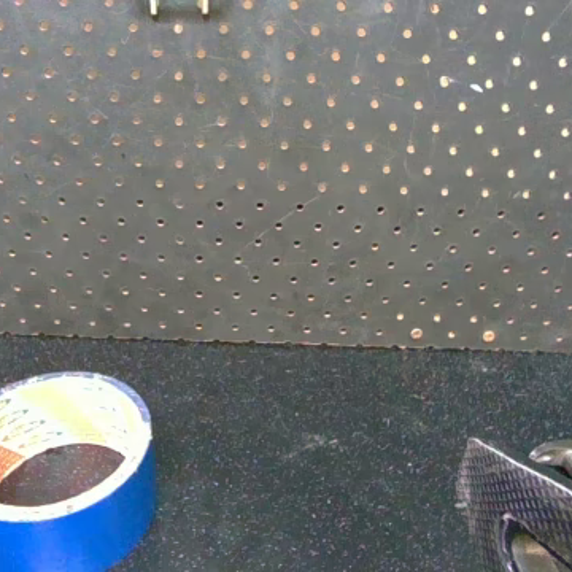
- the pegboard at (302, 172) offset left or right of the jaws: 4.9 centimeters right
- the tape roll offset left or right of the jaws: 8.1 centimeters left
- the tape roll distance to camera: 28.1 centimeters
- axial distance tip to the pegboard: 24.9 centimeters
